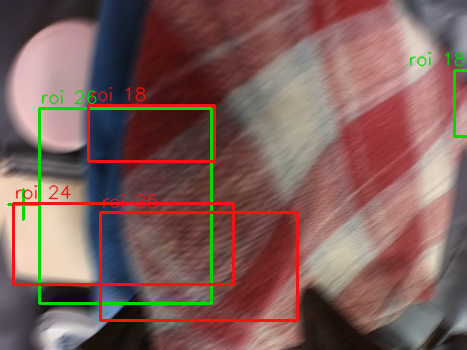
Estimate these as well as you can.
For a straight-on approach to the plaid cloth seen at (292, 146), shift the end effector 2.1 cm right and 6.0 cm up.
